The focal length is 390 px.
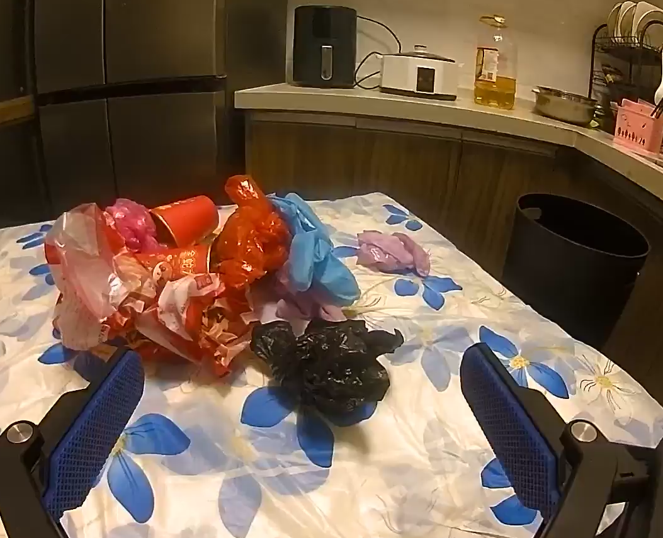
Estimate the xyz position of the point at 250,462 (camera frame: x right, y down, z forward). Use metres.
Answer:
(-0.051, 0.128, 0.231)

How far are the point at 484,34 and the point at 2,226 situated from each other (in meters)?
1.885

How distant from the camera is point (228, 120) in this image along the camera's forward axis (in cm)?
99.1

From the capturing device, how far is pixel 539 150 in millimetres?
960

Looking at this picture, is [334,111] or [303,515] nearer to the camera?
[303,515]

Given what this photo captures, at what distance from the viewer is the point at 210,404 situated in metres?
0.262

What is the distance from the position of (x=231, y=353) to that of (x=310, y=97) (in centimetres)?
87.1

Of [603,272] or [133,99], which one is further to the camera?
[133,99]

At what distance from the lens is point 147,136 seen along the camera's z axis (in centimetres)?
95.8

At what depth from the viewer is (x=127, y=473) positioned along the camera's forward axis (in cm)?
19.8

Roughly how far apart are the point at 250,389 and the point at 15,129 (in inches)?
54.50

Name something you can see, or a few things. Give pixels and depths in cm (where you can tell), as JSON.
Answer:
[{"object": "crumpled black bag", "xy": [328, 368], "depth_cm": 24.3}, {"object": "red cup", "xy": [170, 274]}, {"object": "purple bag", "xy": [394, 252], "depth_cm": 46.0}, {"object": "blue-flowered cloth", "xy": [240, 494], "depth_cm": 20.8}, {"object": "fridge", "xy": [139, 9], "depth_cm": 77.5}, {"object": "blue glove", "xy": [315, 242], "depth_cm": 35.3}]

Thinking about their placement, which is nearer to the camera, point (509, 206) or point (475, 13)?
point (509, 206)

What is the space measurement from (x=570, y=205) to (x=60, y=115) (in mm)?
1394

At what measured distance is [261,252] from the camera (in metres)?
0.322

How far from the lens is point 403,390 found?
308 mm

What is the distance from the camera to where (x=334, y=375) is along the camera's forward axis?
0.240 meters

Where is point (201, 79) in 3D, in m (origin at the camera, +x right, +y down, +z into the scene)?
(-0.328, -0.484, 0.871)
